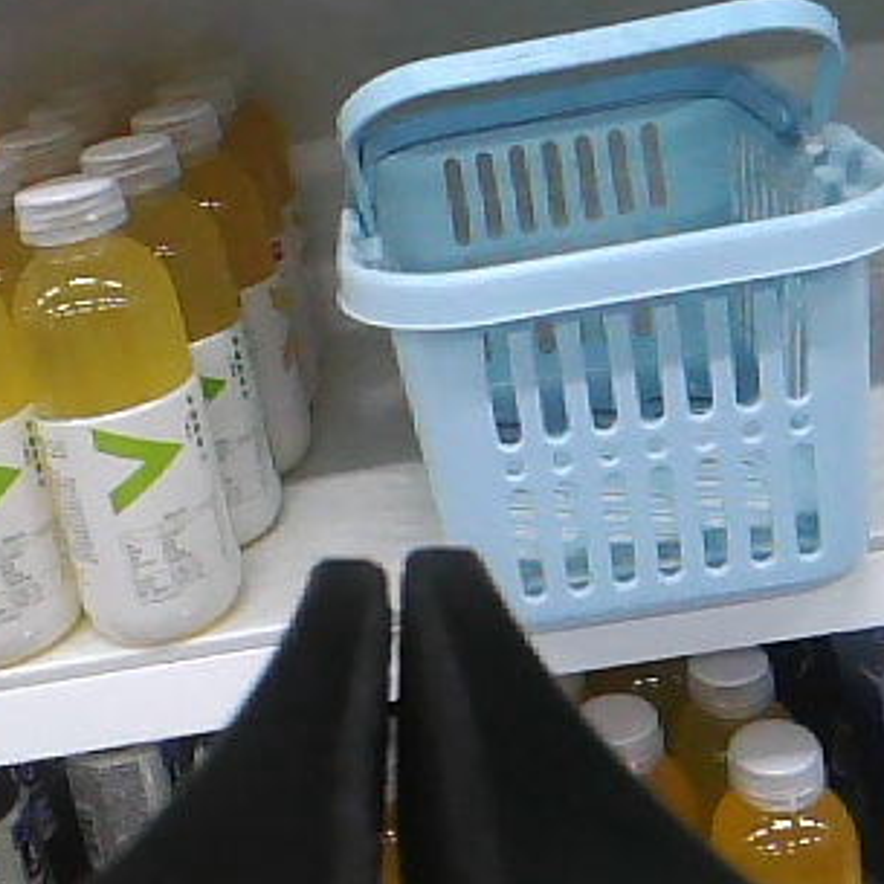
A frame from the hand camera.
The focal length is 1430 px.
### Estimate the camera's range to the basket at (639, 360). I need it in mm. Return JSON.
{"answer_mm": 486}

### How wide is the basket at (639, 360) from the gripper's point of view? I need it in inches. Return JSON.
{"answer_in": 6.2}

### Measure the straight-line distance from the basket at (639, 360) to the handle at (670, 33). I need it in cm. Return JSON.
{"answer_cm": 11.0}

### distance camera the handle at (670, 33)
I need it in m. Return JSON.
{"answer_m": 0.465}

